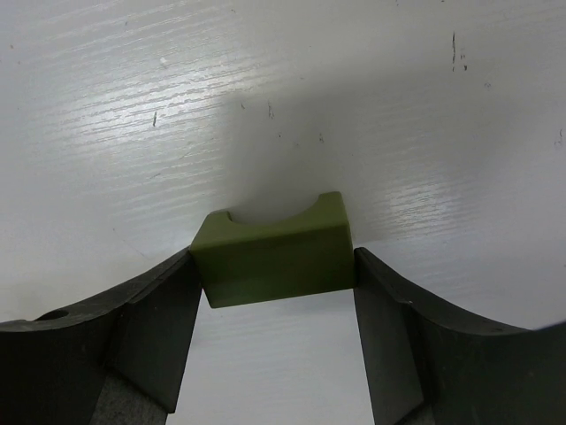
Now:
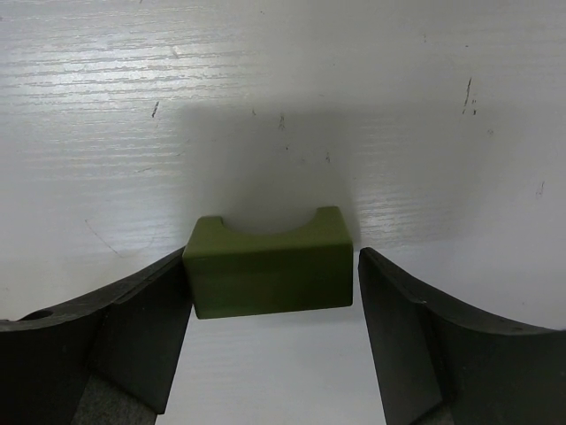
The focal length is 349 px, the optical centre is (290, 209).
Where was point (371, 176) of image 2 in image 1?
[369, 151]
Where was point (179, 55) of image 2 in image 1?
[166, 65]
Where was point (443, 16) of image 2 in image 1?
out of view
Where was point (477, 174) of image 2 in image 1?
[481, 132]
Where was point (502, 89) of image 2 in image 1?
[492, 38]
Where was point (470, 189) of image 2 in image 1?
[478, 149]
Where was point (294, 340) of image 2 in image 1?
[323, 326]
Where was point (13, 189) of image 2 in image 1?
[52, 209]
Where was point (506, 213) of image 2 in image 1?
[524, 169]
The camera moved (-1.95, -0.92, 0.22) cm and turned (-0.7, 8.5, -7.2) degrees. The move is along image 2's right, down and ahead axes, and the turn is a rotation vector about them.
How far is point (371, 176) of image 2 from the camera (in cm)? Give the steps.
Same point in image 1: (369, 151)
Lens distortion: small
Without the rotation = (369, 151) rotated by (0.7, -8.5, 7.2) degrees = (323, 155)
Shift in x = 323 − 371 = -48 px
Pixels from centre = 323 − 290 = 33 px
Depth = (focal length × move right − pixels from centre × move ahead) / shift = (349 × (-1.95) − 33 × 0.22) / (-48) = (-680.55 − 7.26) / (-48) = -687.81 / (-48) = 14.3 cm
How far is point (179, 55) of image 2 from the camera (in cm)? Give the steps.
Same point in image 1: (166, 65)
Lens distortion: small
Without the rotation = (166, 65) rotated by (0.7, -8.5, 7.2) degrees = (125, 32)
Shift in x = 125 − 179 = -54 px
Pixels from centre = 125 − 290 = -165 px
Depth = (focal length × move right − pixels from centre × move ahead) / shift = (349 × (-1.95) − (-165) × 0.22) / (-54) = (-680.55 − (-36.3)) / (-54) = -644.25 / (-54) = 11.9 cm
